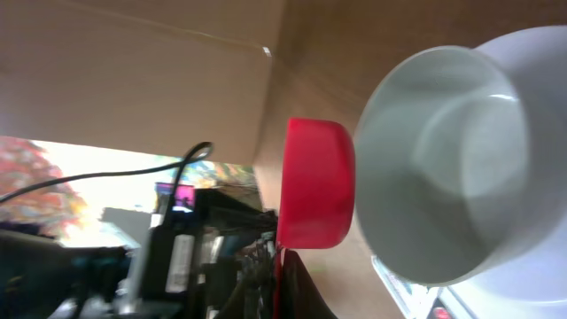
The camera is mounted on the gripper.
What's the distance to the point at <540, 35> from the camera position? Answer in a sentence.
The distance from the camera to the point at <540, 35> is 140 mm.
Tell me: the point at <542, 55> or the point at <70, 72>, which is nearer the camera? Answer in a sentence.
Between the point at <542, 55> and the point at <70, 72>, the one more in the foreground is the point at <542, 55>.
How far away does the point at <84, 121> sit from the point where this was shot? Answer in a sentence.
Measured from the camera, the point at <84, 121> is 900 mm away.
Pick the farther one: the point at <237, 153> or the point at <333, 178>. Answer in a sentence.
Out of the point at <237, 153> and the point at <333, 178>, the one further from the camera is the point at <237, 153>.
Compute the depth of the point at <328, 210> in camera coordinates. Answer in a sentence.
The camera sees the point at <328, 210> at a depth of 97 mm.
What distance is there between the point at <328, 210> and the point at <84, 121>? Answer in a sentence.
The 3D distance between the point at <328, 210> and the point at <84, 121> comes to 1034 mm.
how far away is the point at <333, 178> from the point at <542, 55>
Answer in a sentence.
The point at <542, 55> and the point at <333, 178> sit about 128 mm from each other.
